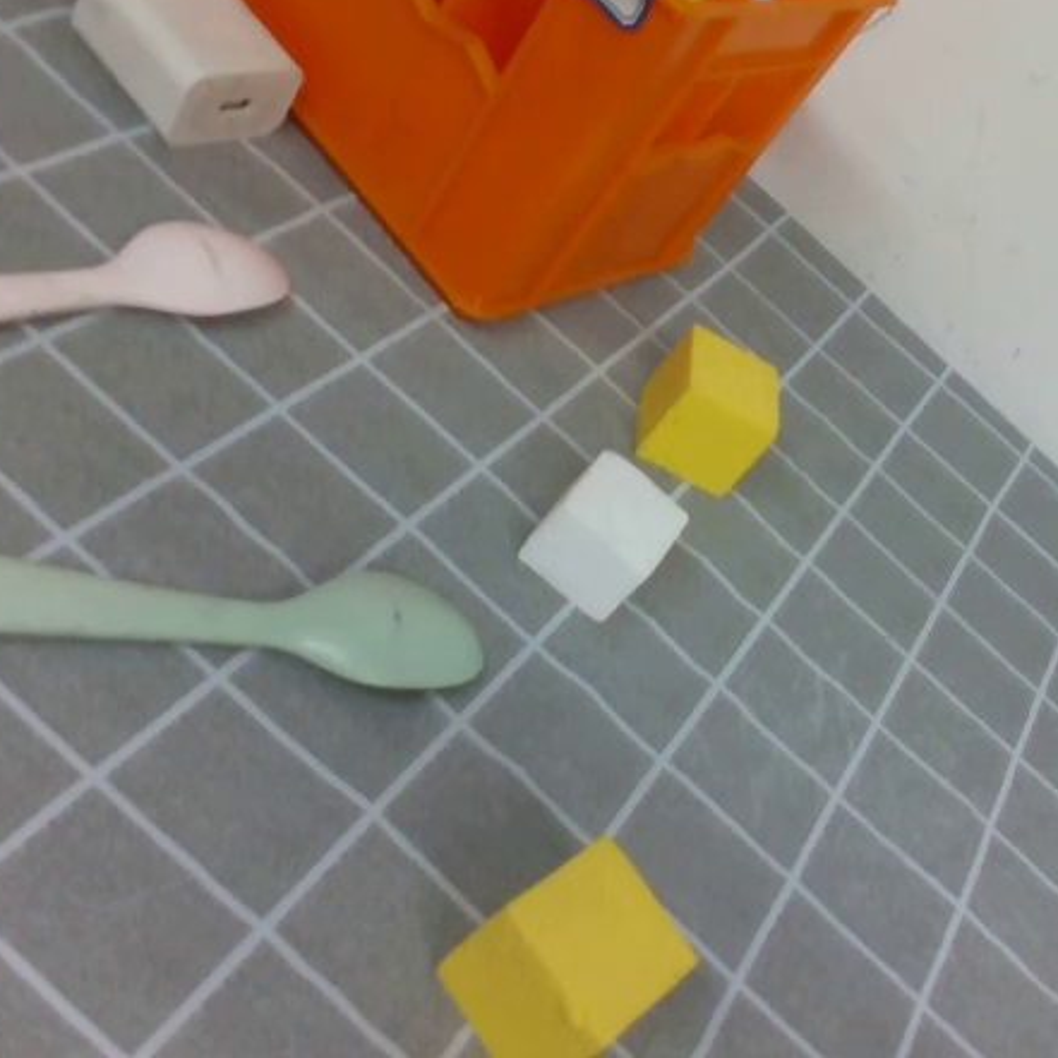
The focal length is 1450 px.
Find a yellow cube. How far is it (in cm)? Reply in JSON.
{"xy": [711, 399], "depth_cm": 46.3}
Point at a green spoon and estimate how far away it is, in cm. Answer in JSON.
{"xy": [380, 632], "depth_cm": 35.9}
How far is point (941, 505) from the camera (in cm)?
57.2
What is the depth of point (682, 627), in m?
0.45
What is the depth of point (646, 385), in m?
0.50
